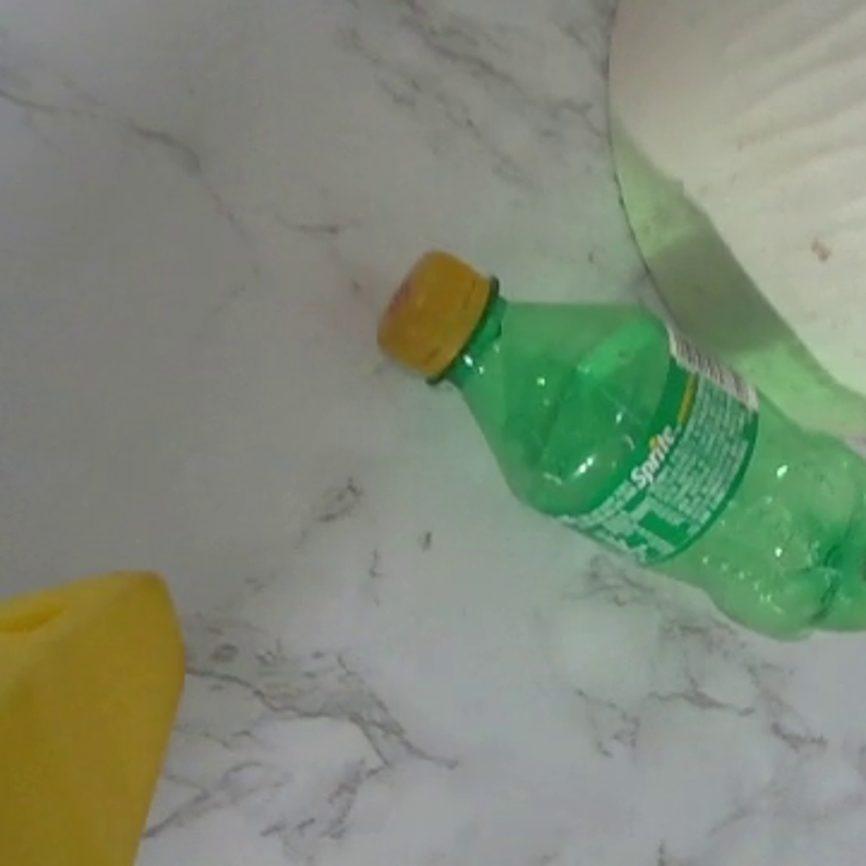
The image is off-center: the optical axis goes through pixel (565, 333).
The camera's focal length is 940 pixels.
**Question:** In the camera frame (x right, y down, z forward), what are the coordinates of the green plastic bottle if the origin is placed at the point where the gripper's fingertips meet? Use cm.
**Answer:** (1.3, -0.5, 13.6)

